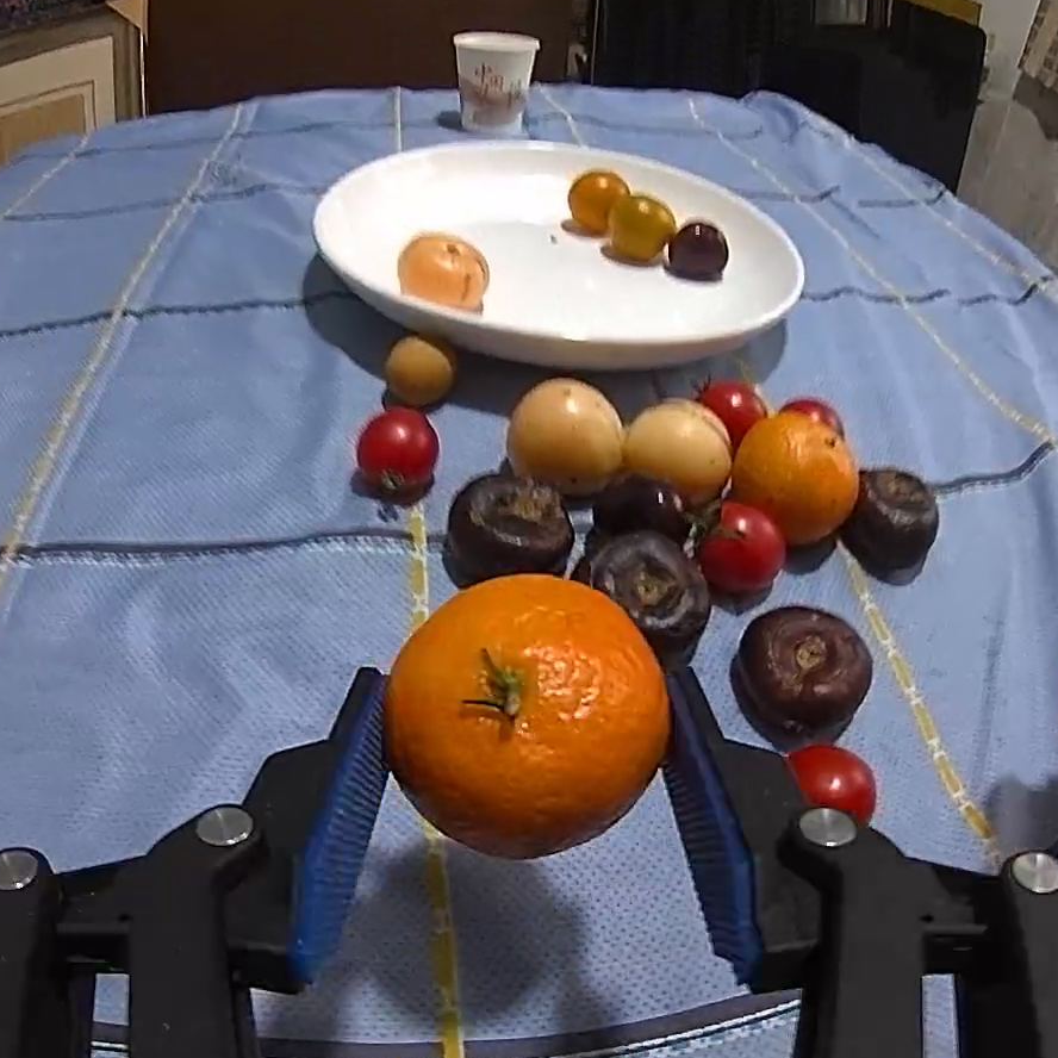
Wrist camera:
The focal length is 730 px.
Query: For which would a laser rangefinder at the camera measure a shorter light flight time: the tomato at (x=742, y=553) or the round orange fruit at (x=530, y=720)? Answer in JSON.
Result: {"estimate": "the round orange fruit"}
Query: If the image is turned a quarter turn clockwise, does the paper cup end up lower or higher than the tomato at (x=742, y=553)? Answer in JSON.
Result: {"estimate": "higher"}
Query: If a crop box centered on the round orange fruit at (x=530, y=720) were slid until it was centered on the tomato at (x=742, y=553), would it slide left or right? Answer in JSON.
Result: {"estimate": "right"}
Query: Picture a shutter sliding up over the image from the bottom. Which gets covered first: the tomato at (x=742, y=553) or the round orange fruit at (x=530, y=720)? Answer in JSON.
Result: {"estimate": "the round orange fruit"}
